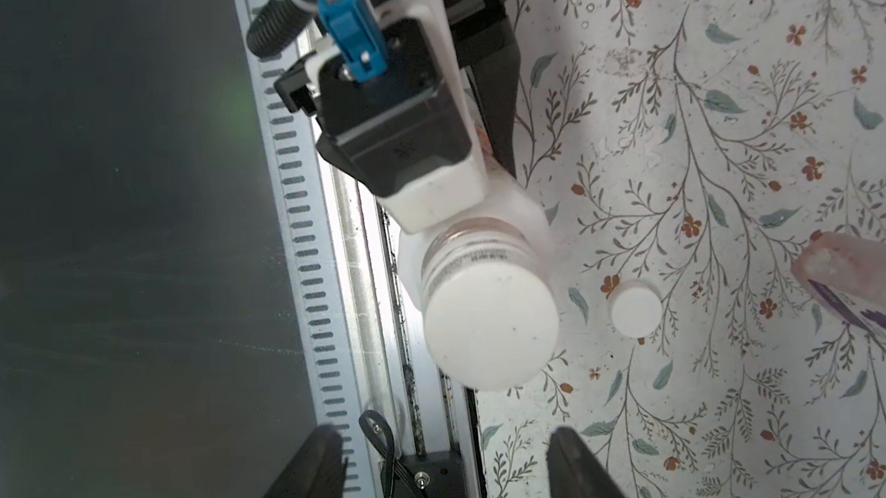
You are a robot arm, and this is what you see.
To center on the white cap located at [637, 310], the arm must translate right.
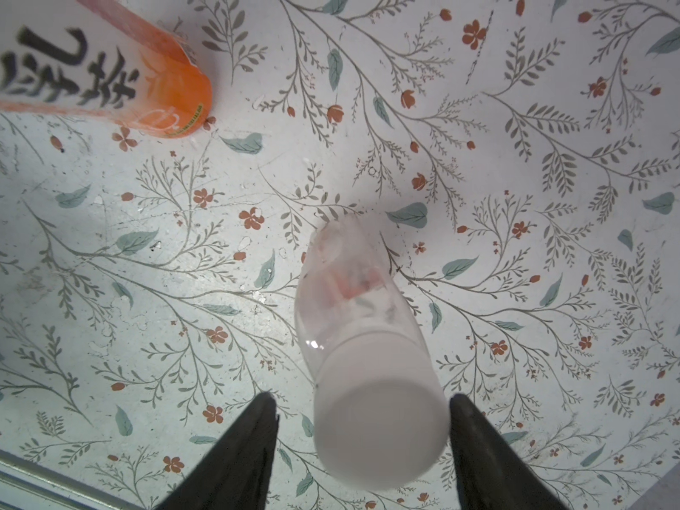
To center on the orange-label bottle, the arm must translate left.
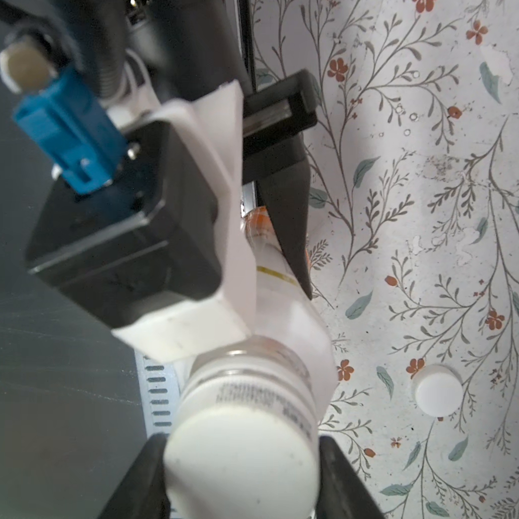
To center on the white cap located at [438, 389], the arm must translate right.
